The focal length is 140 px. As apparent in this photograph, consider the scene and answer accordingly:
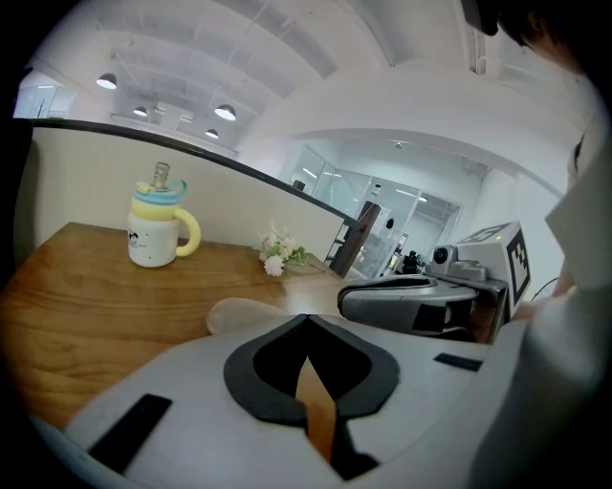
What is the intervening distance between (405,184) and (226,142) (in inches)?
236.31

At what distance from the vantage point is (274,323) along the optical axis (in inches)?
3.36

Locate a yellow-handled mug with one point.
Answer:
[158,229]

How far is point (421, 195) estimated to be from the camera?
258.4 cm

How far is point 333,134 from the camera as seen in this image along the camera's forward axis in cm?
196.2

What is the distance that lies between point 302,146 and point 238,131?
10.131 feet

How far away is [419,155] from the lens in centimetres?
233.5

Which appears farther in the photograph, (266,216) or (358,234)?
(358,234)

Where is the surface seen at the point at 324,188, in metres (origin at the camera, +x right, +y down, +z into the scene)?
(0.515, -1.610, 4.035)

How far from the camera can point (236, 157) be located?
4525mm

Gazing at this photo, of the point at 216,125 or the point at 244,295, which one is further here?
the point at 216,125

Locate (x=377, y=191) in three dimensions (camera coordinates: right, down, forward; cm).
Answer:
(69.4, -51.7, 129.8)

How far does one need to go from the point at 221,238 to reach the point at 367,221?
130.3 cm

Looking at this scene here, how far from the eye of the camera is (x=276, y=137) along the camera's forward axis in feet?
9.42

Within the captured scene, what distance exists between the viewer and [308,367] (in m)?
0.20

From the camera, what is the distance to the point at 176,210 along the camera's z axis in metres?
0.23

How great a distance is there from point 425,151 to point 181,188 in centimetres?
382.2

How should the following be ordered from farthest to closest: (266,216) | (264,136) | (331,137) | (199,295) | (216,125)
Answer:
1. (216,125)
2. (264,136)
3. (331,137)
4. (266,216)
5. (199,295)
